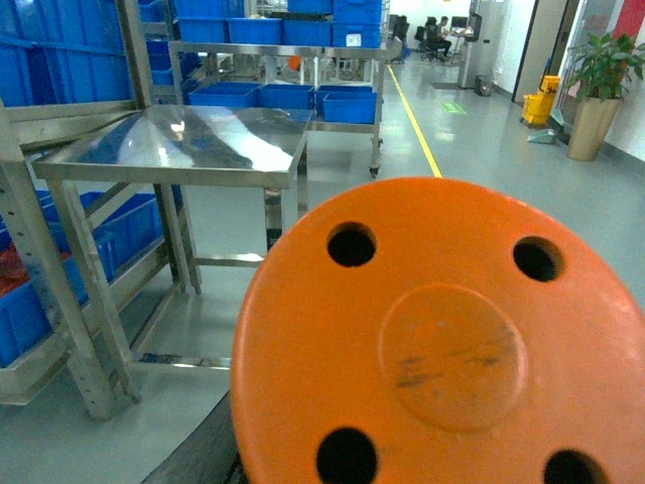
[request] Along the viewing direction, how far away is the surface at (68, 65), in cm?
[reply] 107.4 centimetres
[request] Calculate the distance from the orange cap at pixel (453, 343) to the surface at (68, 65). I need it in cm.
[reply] 134.0 centimetres
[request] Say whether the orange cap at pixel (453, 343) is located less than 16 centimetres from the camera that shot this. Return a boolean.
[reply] true
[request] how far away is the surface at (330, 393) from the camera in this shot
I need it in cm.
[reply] 6.5 centimetres
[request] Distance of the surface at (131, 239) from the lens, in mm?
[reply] 1498 millimetres
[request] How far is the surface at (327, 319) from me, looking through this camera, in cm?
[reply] 7.1 centimetres
